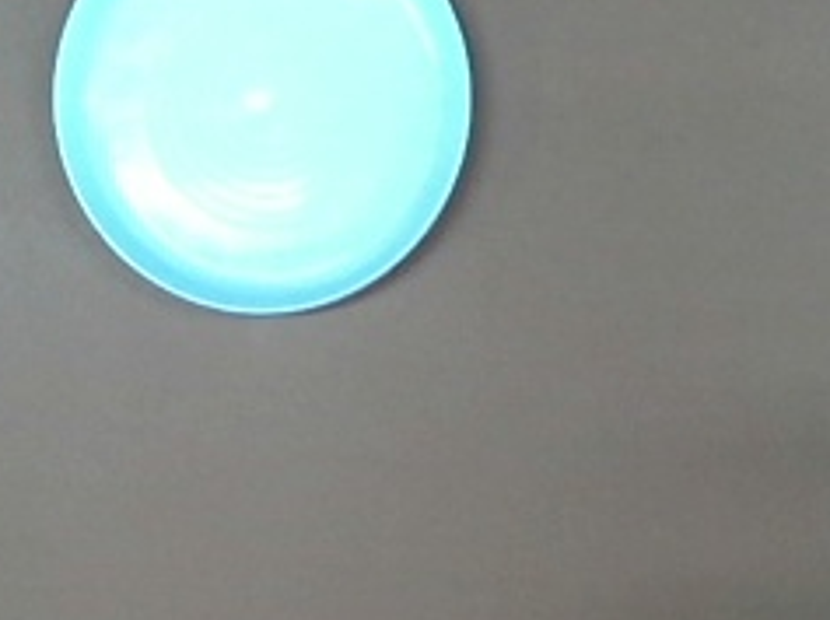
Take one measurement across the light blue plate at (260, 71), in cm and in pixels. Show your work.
Real size ≈ 18.5 cm
Opposite edges: (54, 99), (471, 99)
Size in pixels = 471 - 54 = 417 px
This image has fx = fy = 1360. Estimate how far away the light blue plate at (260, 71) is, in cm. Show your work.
Depth = focal length · real size / size in pixels = 1360 · 18.5 / 417 = 60.3 cm
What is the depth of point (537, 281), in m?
0.619
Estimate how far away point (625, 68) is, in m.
0.605
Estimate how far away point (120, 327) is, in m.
0.630
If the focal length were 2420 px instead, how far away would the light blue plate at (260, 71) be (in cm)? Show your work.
Depth = focal length · real size / size in pixels = 2420 · 18.5 / 417 = 107.4 cm
